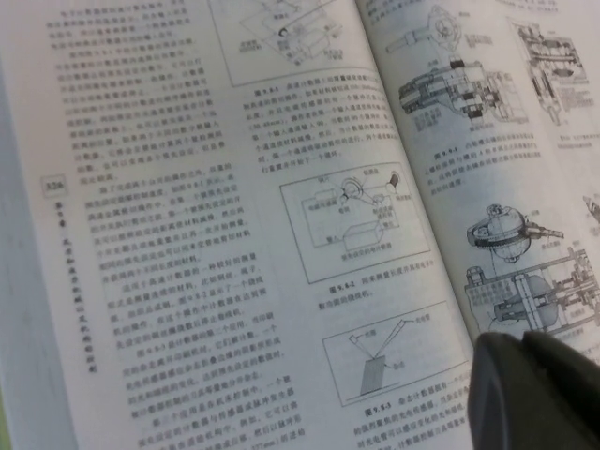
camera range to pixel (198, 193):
24.1 centimetres.
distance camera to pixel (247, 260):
24.0 centimetres.
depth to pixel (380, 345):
24.3 centimetres.
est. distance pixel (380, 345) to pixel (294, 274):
4.7 centimetres.
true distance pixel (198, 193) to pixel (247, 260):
3.5 centimetres.
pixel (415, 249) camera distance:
26.3 centimetres.
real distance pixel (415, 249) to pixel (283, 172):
7.1 centimetres.
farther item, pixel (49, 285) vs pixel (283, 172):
Pixel (283, 172).
